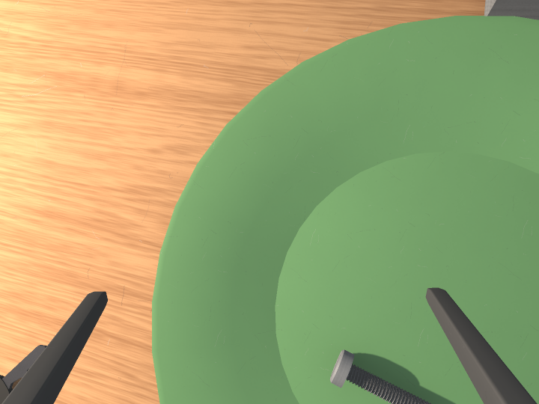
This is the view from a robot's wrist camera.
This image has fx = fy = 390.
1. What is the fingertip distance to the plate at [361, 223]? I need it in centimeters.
8.7 centimeters.
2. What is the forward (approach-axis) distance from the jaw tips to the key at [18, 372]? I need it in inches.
2.7 inches.
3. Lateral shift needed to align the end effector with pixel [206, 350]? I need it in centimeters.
Left: 2.9 centimeters.
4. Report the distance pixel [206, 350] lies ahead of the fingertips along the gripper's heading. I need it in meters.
0.047 meters.
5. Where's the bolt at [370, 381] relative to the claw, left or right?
Right.
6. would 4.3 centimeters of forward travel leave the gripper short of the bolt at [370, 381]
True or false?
False.
